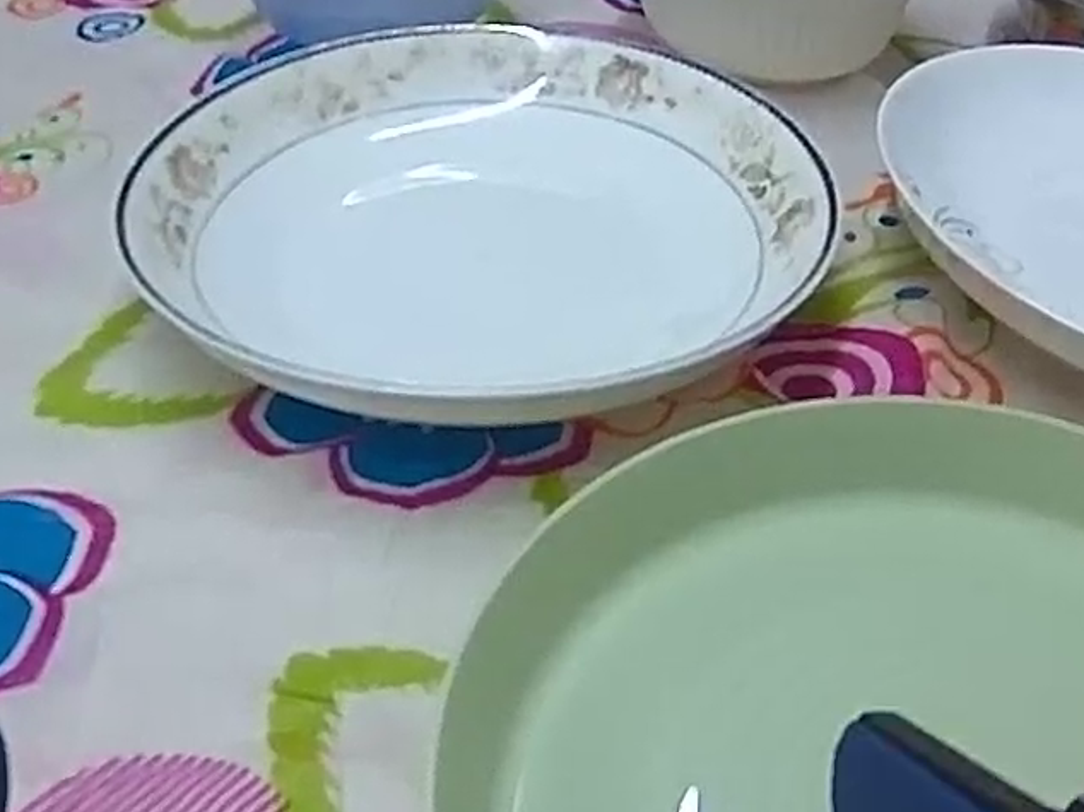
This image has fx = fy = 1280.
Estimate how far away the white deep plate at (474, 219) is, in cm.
30.8
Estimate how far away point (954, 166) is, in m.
0.342
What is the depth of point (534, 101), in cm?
37.1
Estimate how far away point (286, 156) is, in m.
0.353
